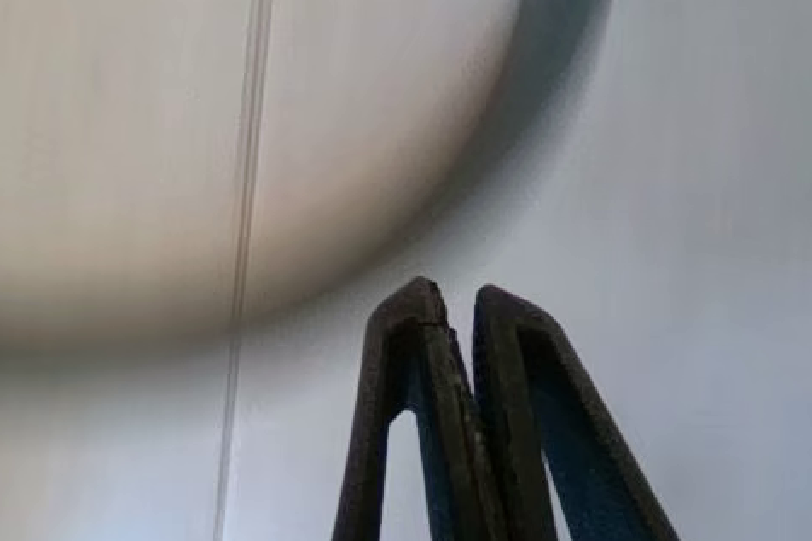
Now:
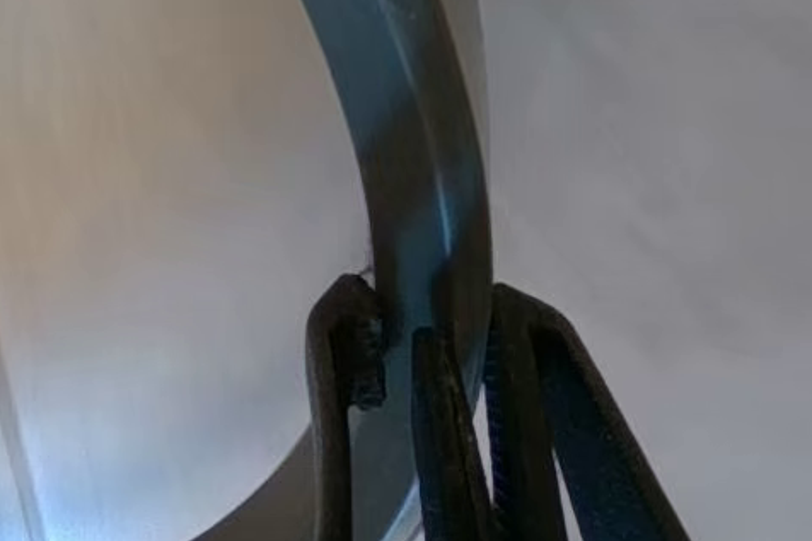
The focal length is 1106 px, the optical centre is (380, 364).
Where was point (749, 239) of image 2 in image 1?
[761, 198]
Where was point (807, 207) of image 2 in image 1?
[803, 176]
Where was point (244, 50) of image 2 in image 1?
[448, 15]
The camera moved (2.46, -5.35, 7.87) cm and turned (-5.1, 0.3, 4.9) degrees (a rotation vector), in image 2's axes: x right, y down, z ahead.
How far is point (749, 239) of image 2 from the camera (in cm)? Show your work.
Same point in image 1: (761, 198)
Lens distortion: small
With the camera's turn undone = (761, 198) rotated by (5.1, -0.3, -4.9) degrees = (742, 64)
Disparity in y = 64 - 239 = -175 px
Pixels from centre = 64 - 364 = -300 px
Depth = (focal length * move down - pixels from centre * move ahead) / disparity = (1106 * (-5.35) - (-300) * 7.87) / (-175) = (-5917.1 - (-2361)) / (-175) = -3556.1 / (-175) = 20.3 cm
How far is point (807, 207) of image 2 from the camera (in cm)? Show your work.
Same point in image 1: (803, 176)
Lens distortion: small
With the camera's turn undone = (803, 176) rotated by (5.1, -0.3, -4.9) degrees = (783, 37)
Disparity in y = 37 - 207 = -170 px
Pixels from centre = 37 - 364 = -327 px
Depth = (focal length * move down - pixels from centre * move ahead) / disparity = (1106 * (-5.35) - (-327) * 7.87) / (-170) = (-5917.1 - (-2573.49)) / (-170) = -3343.61 / (-170) = 19.7 cm
